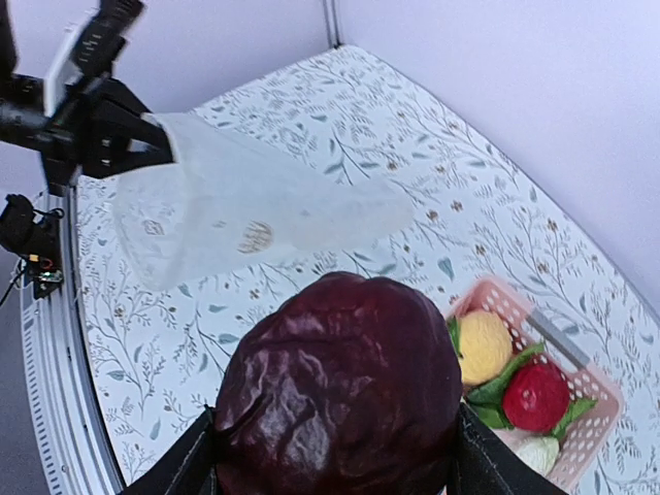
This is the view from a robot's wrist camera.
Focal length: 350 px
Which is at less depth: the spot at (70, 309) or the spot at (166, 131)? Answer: spot at (166, 131)
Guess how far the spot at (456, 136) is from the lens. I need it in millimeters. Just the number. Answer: 539
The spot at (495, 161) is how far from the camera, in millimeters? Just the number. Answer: 502
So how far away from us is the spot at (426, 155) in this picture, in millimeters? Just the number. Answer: 523
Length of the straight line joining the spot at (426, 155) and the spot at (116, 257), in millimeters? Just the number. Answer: 520
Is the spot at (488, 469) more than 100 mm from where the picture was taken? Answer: no
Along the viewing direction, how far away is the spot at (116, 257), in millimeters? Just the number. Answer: 491
